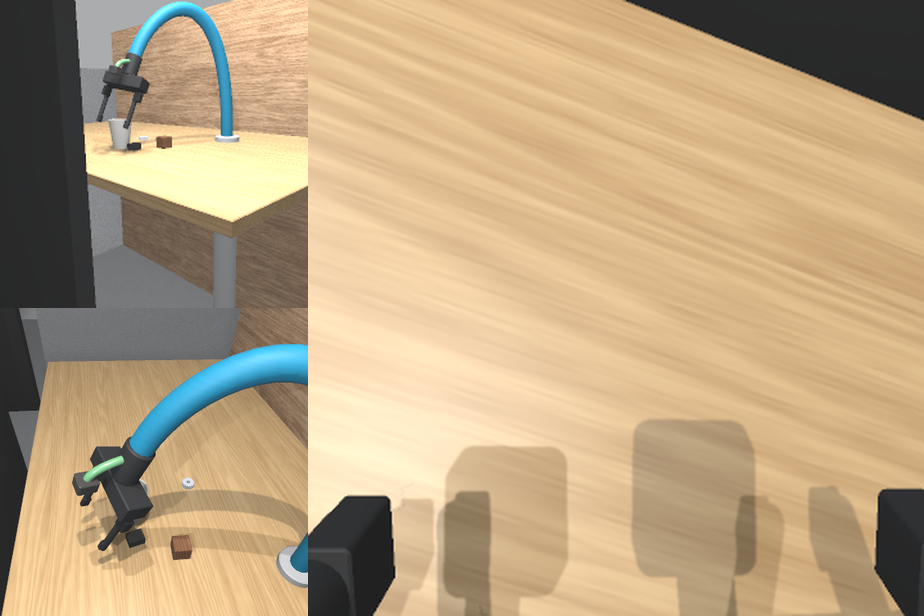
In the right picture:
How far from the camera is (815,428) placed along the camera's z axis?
0.827 ft

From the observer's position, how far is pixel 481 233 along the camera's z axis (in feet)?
0.809

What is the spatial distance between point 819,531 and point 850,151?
0.451 feet

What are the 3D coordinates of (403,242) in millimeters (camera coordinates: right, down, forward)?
(-68, -21, 242)

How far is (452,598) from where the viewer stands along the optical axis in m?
0.222

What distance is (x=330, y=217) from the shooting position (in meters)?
0.239

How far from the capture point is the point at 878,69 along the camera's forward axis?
0.640 metres

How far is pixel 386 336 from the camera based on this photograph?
23.5cm

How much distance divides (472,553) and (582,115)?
149mm

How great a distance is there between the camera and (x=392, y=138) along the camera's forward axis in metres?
0.248

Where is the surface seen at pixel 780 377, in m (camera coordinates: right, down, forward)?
(0.056, 0.024, 0.254)

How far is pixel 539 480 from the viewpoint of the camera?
0.233 metres

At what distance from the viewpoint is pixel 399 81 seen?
0.253 m

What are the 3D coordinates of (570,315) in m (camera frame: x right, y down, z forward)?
(-0.015, 0.003, 0.246)
